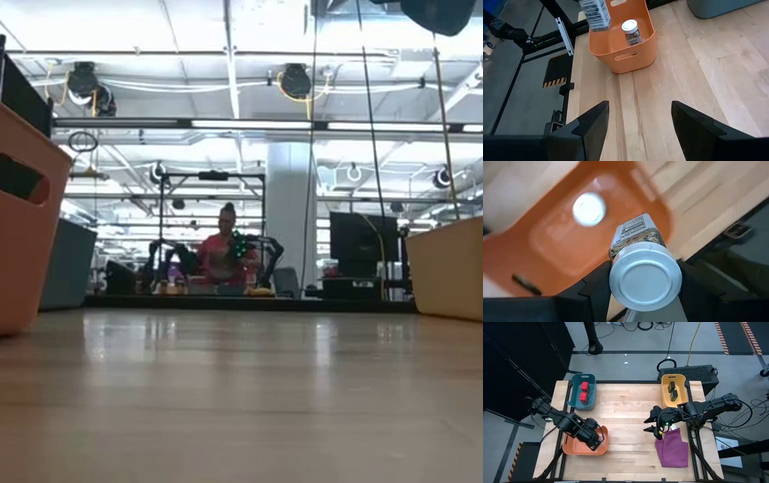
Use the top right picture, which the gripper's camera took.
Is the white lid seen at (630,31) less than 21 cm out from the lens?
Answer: no
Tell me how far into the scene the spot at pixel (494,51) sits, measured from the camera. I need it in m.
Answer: I'd estimate 2.826 m.
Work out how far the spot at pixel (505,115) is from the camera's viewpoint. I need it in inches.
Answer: Its depth is about 71.5 in.
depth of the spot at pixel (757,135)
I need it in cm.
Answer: Roughly 28.3 cm from the viewpoint.
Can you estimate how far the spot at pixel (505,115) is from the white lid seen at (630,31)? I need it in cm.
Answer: I get 217.3 cm.
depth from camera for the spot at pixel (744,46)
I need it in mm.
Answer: About 381 mm from the camera.
